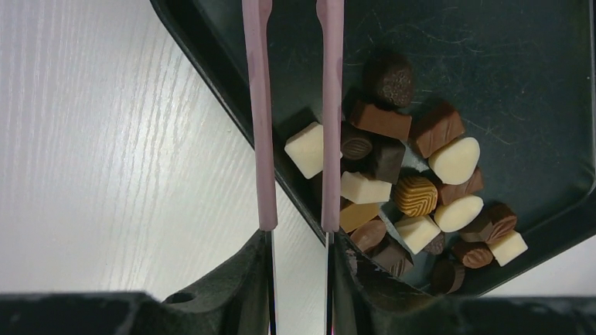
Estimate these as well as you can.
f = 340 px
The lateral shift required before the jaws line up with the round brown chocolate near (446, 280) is 12.5 centimetres to the right.
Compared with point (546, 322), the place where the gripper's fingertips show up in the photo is higher.
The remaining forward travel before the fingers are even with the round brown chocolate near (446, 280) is 4.0 centimetres.
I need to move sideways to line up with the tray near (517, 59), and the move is 14.3 centimetres to the right.
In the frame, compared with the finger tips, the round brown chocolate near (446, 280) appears lower.
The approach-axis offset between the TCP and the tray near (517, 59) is 12.3 centimetres.
